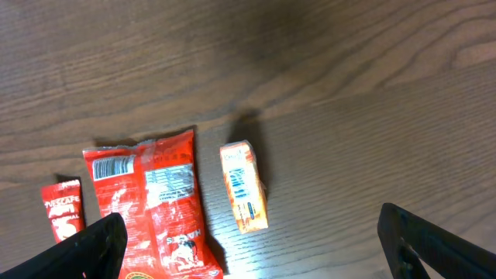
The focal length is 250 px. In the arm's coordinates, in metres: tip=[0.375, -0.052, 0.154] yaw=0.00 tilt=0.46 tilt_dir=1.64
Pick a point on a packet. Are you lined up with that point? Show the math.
Packet: at (242, 180)
Going straight down, the gripper lands at: (251, 185)
Gap right in the picture: about -0.007 m
Gap up in the picture: about 0.003 m
Picture right, in the arm's axes = (cos(yaw), sin(yaw)) = (cos(0.00), sin(0.00)) = (1.000, 0.000)
Picture up, in the arm's axes = (-sin(yaw), cos(yaw)) = (0.000, 1.000)
Move = gap right * picture right + gap up * picture up = -0.007 * (1.000, 0.000) + 0.003 * (0.000, 1.000) = (-0.007, 0.003) m
Target = tip + move = (0.375, -0.052) + (-0.007, 0.003) = (0.368, -0.049) m
Length of the move = sqrt((-0.007)^2 + 0.003^2) = 0.008 m
Lined up (within 0.02 m)? 0.008 < 0.02, so yes
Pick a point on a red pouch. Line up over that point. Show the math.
Red pouch: at (60, 194)
Going straight down, the gripper lands at: (251, 185)
Gap right in the picture: about -0.198 m
Gap up in the picture: about -0.020 m
Picture right, in the arm's axes = (cos(yaw), sin(yaw)) = (cos(0.00), sin(0.00)) = (1.000, 0.000)
Picture up, in the arm's axes = (-sin(yaw), cos(yaw)) = (0.000, 1.000)
Move = gap right * picture right + gap up * picture up = -0.198 * (1.000, 0.000) + (-0.020) * (0.000, 1.000) = (-0.198, -0.020) m
Target = tip + move = (0.375, -0.052) + (-0.198, -0.020) = (0.177, -0.072) m
Length of the move = sqrt((-0.198)^2 + (-0.020)^2) = 0.199 m
Already lined up (within 0.02 m)? 0.199 >= 0.02, so no
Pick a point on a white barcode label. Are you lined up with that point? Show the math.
White barcode label: at (111, 167)
Going straight down, the gripper lands at: (251, 185)
Gap right in the picture: about -0.132 m
Gap up in the picture: about 0.012 m
Picture right, in the arm's axes = (cos(yaw), sin(yaw)) = (cos(0.00), sin(0.00)) = (1.000, 0.000)
Picture up, in the arm's axes = (-sin(yaw), cos(yaw)) = (0.000, 1.000)
Move = gap right * picture right + gap up * picture up = -0.132 * (1.000, 0.000) + 0.012 * (0.000, 1.000) = (-0.132, 0.012) m
Target = tip + move = (0.375, -0.052) + (-0.132, 0.012) = (0.243, -0.040) m
Length of the move = sqrt((-0.132)^2 + 0.012^2) = 0.133 m
Lined up (within 0.02 m)? 0.133 >= 0.02, so no
